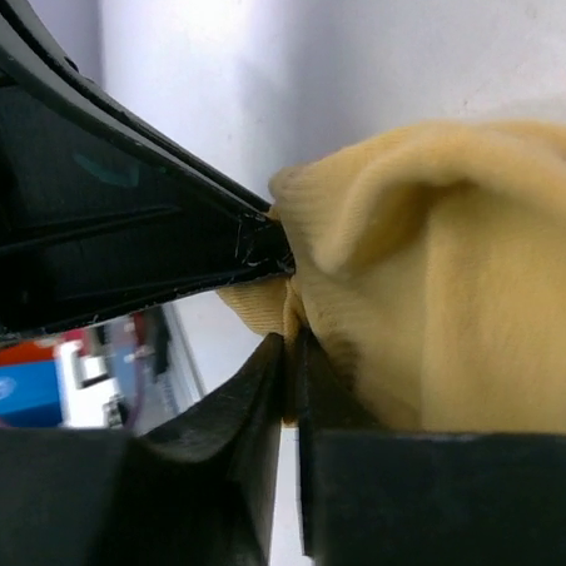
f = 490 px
- gripper tip distance to the mustard-yellow fabric ankle sock @ <497, 277> (millimeters): 79
